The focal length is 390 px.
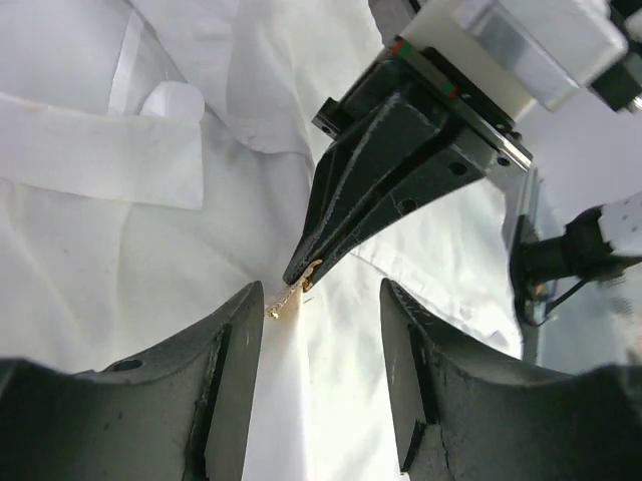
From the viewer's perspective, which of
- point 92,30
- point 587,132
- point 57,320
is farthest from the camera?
point 587,132

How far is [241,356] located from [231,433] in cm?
1.9

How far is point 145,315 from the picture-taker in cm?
20.2

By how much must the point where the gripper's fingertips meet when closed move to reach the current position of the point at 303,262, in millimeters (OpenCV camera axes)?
(-11, -8, 62)

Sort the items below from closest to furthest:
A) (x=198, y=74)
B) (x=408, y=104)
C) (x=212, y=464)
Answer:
(x=212, y=464)
(x=408, y=104)
(x=198, y=74)

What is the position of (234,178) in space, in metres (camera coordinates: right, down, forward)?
(-0.063, -0.043, 0.266)

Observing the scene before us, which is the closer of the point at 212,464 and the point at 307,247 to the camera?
the point at 212,464

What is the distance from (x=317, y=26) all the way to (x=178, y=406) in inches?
16.00

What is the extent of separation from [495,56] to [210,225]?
0.183 meters

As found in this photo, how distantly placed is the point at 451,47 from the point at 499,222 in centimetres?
47.5

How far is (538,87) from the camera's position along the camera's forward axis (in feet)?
0.360

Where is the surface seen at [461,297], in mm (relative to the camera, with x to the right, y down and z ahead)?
(147, 60, 428)

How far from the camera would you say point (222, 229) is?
0.248 m

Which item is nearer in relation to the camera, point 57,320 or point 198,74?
point 57,320

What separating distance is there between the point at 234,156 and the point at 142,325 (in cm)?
12.7

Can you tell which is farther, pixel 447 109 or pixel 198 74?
pixel 198 74

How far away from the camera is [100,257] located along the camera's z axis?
0.195 metres

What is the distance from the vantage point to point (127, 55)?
235 millimetres

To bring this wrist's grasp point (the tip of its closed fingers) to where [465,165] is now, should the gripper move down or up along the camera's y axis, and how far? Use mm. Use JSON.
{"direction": "up", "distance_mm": 50}

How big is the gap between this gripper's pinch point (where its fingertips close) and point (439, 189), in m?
0.071

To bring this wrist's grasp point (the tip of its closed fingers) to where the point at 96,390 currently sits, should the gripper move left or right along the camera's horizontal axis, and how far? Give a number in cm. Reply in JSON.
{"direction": "left", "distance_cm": 2.3}

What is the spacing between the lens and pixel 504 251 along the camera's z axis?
56.3 centimetres

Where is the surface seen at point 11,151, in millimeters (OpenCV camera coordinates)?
(-147, -42, 181)

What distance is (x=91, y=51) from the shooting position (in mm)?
221

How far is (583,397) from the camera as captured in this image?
0.125ft

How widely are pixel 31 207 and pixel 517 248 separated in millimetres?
594

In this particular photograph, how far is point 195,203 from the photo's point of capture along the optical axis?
24.0 centimetres
